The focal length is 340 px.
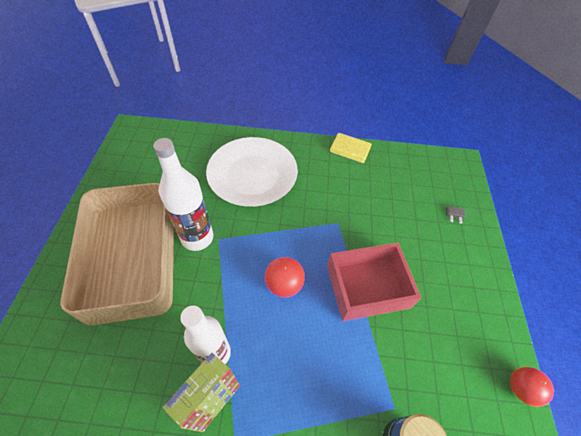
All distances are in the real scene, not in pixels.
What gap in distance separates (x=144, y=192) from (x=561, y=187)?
80.18 inches

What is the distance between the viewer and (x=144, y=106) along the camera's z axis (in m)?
2.03

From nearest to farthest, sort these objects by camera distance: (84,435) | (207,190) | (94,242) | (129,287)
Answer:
(84,435) → (129,287) → (94,242) → (207,190)

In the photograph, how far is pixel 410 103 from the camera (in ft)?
7.03

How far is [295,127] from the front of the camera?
78.04 inches

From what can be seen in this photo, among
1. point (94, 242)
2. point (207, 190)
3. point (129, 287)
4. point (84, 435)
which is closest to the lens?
point (84, 435)

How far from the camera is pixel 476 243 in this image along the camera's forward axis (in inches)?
33.16

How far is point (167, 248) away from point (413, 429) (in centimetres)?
56.5

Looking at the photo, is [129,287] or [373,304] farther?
[129,287]

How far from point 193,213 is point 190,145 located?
36.7cm

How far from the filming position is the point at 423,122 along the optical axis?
6.727ft

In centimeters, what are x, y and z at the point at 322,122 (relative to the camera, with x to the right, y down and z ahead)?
(18.5, -55.8, 201.5)

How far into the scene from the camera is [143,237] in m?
0.81

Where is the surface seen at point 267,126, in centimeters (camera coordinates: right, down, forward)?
(-13.1, -52.7, 198.0)

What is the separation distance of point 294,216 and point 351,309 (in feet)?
0.93

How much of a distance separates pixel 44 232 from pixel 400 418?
5.356ft

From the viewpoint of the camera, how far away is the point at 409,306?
72.9 cm

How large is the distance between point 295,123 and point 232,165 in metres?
1.15

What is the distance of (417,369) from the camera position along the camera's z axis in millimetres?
677

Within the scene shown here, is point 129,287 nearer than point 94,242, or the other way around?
point 129,287

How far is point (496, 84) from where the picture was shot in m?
2.29

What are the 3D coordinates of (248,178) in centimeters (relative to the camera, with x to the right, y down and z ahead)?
(-11.1, -10.6, 92.0)

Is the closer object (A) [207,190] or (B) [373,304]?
(B) [373,304]
